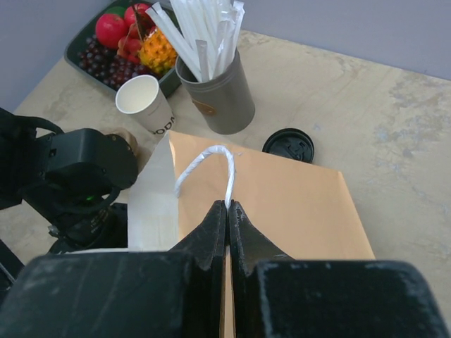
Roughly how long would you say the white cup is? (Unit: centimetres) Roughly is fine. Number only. 11
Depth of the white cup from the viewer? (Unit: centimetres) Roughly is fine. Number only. 54
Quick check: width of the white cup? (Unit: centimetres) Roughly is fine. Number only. 8
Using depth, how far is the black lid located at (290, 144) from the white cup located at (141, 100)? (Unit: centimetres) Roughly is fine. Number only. 30
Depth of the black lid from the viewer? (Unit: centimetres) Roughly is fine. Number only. 51
